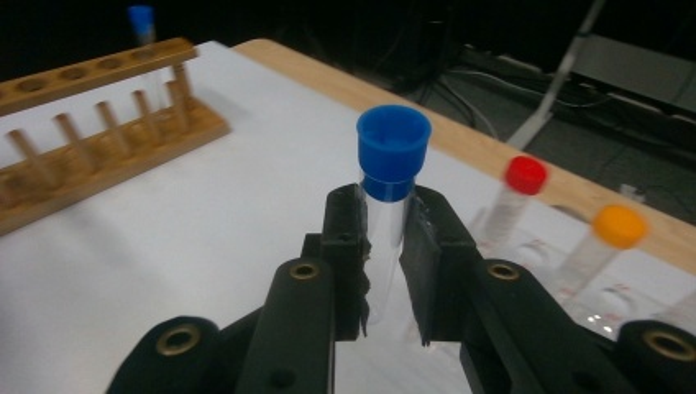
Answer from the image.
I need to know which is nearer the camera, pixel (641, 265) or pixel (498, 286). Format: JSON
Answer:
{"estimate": "pixel (498, 286)"}
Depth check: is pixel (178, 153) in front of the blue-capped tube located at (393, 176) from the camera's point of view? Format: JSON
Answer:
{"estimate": false}
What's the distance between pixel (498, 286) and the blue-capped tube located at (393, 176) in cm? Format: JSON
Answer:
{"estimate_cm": 2.8}
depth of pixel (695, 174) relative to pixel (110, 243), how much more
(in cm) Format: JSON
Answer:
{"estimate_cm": 108.7}
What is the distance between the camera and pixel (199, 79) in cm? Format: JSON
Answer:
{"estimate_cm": 47.3}
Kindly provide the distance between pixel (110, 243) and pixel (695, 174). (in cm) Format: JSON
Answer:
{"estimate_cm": 188.7}
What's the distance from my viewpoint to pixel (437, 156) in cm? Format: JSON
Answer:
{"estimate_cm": 38.8}
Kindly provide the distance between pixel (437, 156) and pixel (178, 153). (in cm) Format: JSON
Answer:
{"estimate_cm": 27.1}
